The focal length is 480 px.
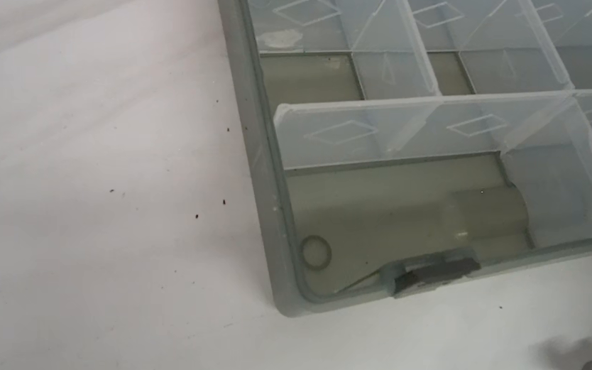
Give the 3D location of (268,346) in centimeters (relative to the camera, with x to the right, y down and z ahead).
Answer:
(-1.2, 6.3, 20.3)

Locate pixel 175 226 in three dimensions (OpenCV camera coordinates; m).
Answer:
(-0.053, 0.016, 0.209)

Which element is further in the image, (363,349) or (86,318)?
(363,349)

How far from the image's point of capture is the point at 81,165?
0.207 m

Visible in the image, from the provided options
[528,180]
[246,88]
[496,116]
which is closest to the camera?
[246,88]

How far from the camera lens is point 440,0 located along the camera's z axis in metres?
0.244

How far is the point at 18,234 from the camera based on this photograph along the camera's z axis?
190 millimetres

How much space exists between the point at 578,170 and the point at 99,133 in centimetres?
22.1

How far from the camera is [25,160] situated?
0.660ft

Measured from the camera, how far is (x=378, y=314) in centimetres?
22.1

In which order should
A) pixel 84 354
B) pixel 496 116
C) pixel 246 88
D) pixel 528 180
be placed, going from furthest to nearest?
pixel 528 180
pixel 496 116
pixel 246 88
pixel 84 354

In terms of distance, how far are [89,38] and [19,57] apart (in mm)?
32

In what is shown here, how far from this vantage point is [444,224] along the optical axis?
9.74 inches

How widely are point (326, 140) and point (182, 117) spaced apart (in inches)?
2.84

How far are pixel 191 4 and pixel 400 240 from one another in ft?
0.526

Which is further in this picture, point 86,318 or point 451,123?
point 451,123

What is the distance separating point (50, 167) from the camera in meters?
0.203

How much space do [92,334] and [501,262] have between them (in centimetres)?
16.3

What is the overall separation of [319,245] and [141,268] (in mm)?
79

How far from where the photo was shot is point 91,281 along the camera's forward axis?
7.56 inches

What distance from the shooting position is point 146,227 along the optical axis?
0.674 feet

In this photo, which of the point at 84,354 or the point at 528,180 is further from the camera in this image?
the point at 528,180

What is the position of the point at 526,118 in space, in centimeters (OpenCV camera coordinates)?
(11.2, -3.1, 23.6)
